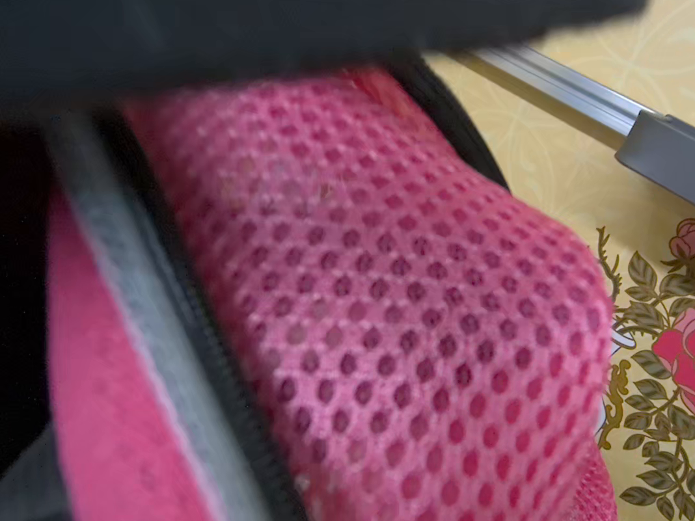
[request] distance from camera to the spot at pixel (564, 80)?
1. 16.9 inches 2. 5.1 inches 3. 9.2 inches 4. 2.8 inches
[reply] 1.
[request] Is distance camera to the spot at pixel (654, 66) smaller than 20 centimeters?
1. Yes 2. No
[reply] 2.
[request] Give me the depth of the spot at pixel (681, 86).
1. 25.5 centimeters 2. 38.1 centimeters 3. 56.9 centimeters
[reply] 2.
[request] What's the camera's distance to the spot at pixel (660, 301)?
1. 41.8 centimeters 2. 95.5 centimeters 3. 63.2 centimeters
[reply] 1.
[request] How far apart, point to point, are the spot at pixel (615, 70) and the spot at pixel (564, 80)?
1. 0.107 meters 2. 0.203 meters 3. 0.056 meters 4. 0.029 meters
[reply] 3.
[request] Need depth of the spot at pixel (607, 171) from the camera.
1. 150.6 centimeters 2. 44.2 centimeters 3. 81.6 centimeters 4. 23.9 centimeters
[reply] 2.
